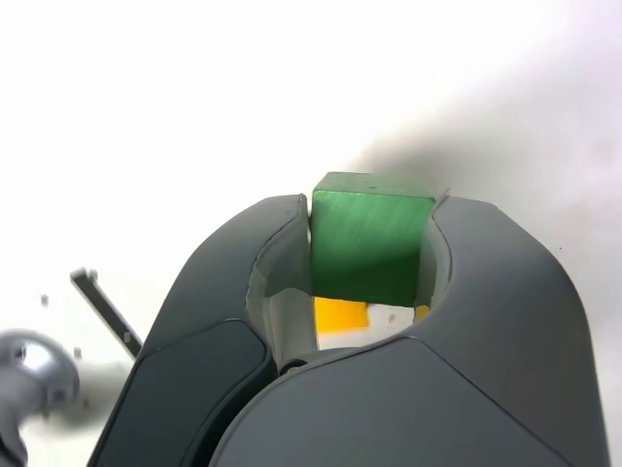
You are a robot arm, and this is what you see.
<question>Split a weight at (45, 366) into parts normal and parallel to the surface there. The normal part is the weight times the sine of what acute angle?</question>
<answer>58°.</answer>
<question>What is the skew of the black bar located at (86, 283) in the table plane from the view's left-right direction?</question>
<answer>63°.</answer>
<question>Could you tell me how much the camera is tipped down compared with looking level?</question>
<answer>68°.</answer>
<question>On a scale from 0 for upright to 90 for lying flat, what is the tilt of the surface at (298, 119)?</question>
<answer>90°.</answer>
